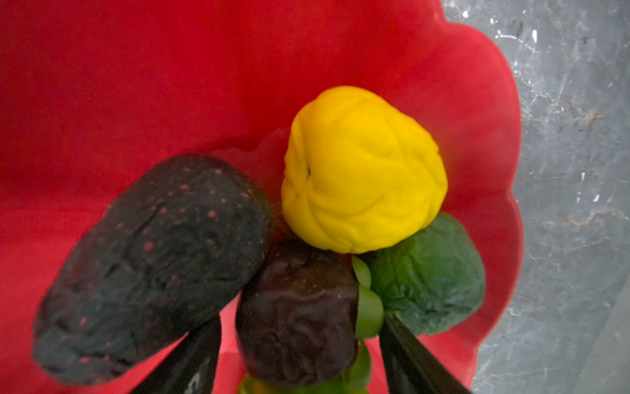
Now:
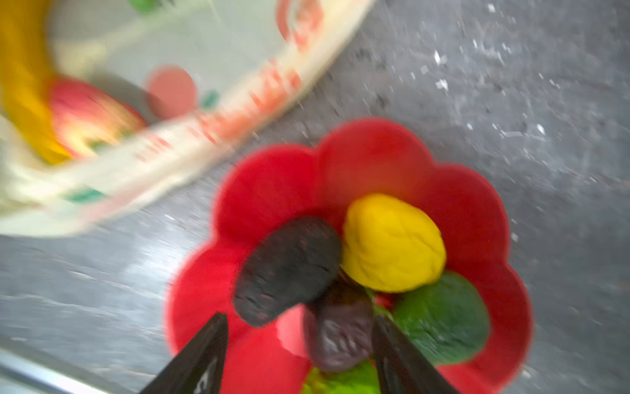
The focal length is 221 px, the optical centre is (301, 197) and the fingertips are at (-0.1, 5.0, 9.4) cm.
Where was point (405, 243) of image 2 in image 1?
[399, 170]
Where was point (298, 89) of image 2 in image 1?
out of view
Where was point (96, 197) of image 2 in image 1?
out of view
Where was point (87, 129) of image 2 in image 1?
out of view
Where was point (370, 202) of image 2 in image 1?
[333, 98]
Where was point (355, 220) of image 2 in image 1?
[305, 135]
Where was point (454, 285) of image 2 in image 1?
[447, 230]
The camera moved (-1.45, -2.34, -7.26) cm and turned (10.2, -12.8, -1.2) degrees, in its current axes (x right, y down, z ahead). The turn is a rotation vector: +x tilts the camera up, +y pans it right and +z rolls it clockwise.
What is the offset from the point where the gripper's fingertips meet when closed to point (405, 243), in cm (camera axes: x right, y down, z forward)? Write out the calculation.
Same point in image 1: (399, 170)
Lens distortion: small
Corrected for the turn = (399, 170) rotated by (-10.2, 12.8, 1.2) degrees = (465, 212)
Disparity in x = 465 - 405 = 60 px
Pixels from centre = 465 - 301 = 164 px
Depth = (focal length * move right - pixels from centre * move ahead) / disparity = (221 * (-1.45) - 164 * (-7.26)) / 60 = (-320.45 - (-1190.64)) / 60 = 870.19 / 60 = 14.5 cm
Right of the camera = (x - centre x) * depth / focal length = (405 - 301) * 14.5 / 221 = 6.8 cm
Down from the camera = (y - centre y) * depth / focal length = (243 - 197) * 14.5 / 221 = 3.0 cm
Offset = (right, down, depth) - fingertips = (6.8, 3.0, 14.5) - (-0.1, 5.0, 9.4) = (6.9, -2.0, 5.1) cm
Would closing now pinch that exact spot? no
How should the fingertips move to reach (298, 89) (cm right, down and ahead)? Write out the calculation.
Same point in image 1: out of view, so can't triangulate
Depth ~ 12.6 cm
Right of the camera ~ -0.2 cm
Down from the camera ~ -5.8 cm
Offset = (right, down, depth) - fingertips = (-0.2, -5.8, 12.6) - (-0.1, 5.0, 9.4) = (-0.1, -10.8, 3.2) cm
Would closing now pinch that exact spot? no
